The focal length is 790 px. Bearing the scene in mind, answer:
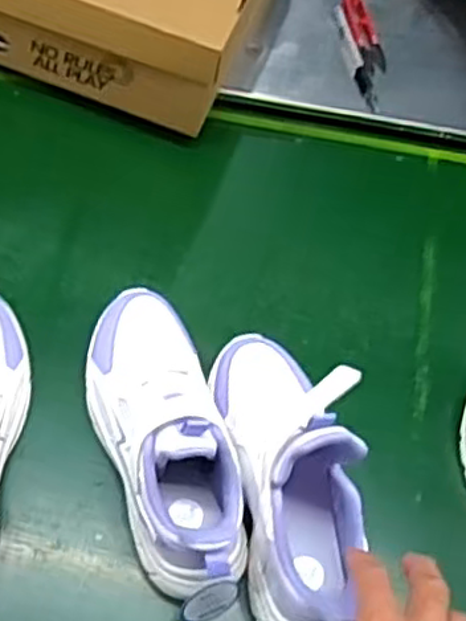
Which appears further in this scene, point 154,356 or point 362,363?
point 362,363

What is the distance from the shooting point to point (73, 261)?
72.3cm

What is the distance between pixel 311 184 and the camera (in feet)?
2.63

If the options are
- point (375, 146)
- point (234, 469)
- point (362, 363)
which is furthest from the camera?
point (375, 146)

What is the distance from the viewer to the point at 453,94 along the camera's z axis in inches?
33.99

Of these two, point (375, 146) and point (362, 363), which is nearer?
point (362, 363)

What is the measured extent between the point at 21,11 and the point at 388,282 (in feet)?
1.34

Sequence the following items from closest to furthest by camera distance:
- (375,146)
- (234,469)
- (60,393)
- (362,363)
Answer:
(234,469)
(60,393)
(362,363)
(375,146)

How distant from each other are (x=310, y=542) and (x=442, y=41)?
21.76 inches

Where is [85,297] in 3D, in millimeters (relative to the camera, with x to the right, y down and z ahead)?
(-133, -12, 705)

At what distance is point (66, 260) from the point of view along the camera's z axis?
28.48 inches

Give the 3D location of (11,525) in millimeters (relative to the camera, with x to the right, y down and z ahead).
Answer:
(-175, 169, 601)

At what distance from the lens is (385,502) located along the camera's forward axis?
678mm

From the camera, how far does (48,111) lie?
2.602ft

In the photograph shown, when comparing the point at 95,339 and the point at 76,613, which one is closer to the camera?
the point at 76,613

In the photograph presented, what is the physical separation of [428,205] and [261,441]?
1.090ft

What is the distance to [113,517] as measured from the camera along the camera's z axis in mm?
624

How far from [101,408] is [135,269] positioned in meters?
0.16

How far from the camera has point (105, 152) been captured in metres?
0.78

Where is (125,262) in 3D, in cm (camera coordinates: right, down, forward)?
(-10.0, -4.3, 73.1)

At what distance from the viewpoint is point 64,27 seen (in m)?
0.70

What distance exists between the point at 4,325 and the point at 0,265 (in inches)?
4.02

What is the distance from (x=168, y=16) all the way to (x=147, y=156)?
148 mm
